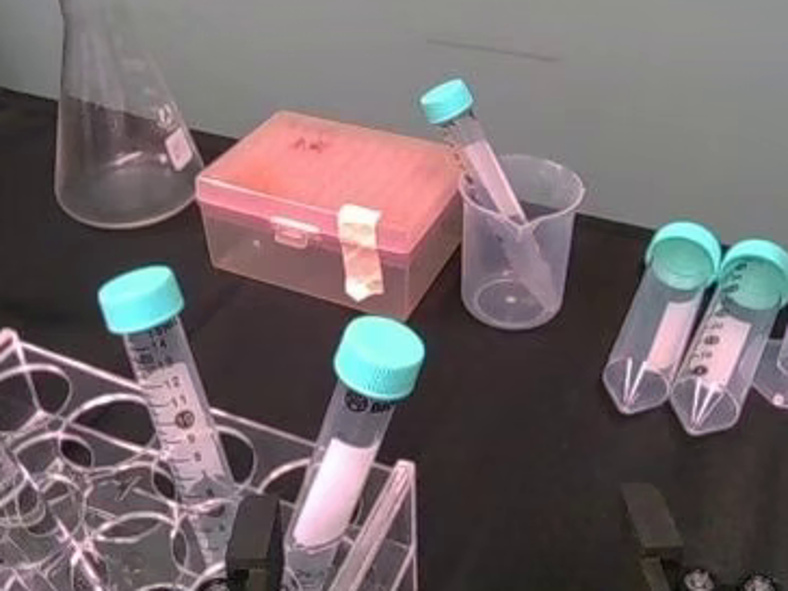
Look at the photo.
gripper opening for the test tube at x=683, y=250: 0.029 m
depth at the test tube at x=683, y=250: 0.417 m
